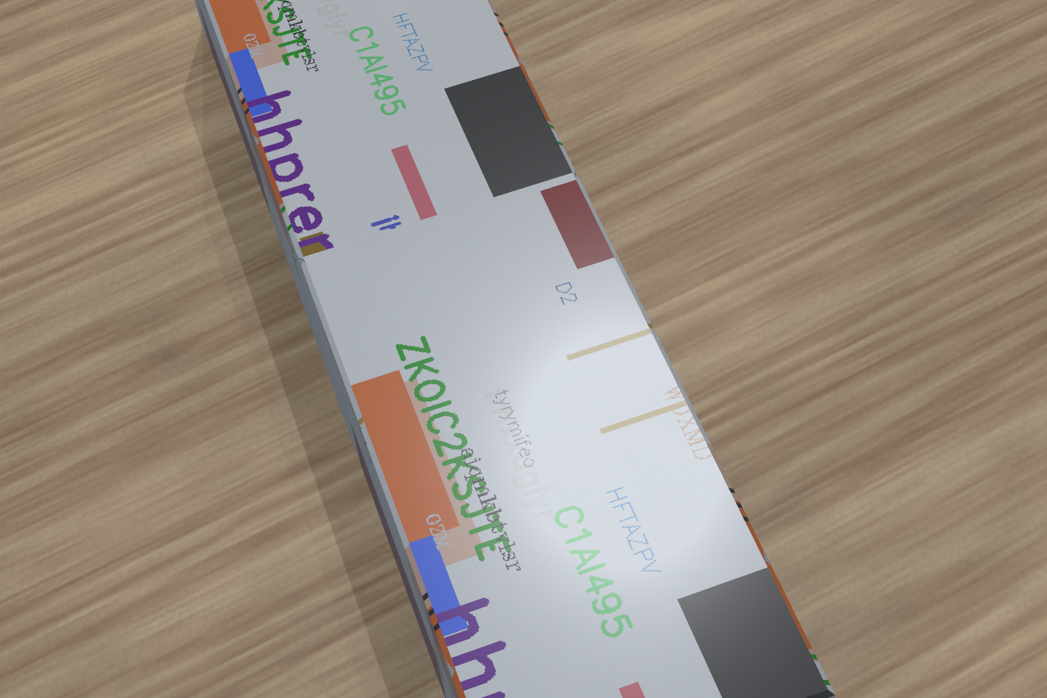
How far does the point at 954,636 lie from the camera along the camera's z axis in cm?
29.0

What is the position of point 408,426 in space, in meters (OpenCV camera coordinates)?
(-0.017, 0.012, 0.276)

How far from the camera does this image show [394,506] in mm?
268

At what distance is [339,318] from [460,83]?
5.2 cm

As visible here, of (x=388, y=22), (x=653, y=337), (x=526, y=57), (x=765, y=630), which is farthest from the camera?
(x=526, y=57)

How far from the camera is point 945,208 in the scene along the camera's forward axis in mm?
338

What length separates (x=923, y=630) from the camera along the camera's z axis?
0.291 m

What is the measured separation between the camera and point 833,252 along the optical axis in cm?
33.4

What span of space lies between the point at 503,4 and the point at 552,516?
0.145 metres

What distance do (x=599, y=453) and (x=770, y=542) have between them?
4.5 centimetres

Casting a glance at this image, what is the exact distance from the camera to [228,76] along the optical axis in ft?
1.084

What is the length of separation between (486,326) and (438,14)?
0.069 metres

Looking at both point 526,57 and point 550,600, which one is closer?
point 550,600

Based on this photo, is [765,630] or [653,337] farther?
[653,337]

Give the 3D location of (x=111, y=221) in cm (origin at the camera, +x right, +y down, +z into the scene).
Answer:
(-7.9, -2.4, 34.7)

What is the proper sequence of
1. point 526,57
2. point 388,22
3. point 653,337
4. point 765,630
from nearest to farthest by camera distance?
point 765,630 < point 653,337 < point 388,22 < point 526,57

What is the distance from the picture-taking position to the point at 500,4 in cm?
37.4

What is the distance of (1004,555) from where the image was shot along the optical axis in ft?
0.977

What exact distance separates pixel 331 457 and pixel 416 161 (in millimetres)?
54

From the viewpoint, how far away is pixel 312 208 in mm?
300

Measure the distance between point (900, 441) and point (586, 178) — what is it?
0.263 ft

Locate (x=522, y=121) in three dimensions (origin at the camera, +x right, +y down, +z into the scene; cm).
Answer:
(0.0, -3.9, 30.9)

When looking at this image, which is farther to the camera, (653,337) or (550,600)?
(653,337)
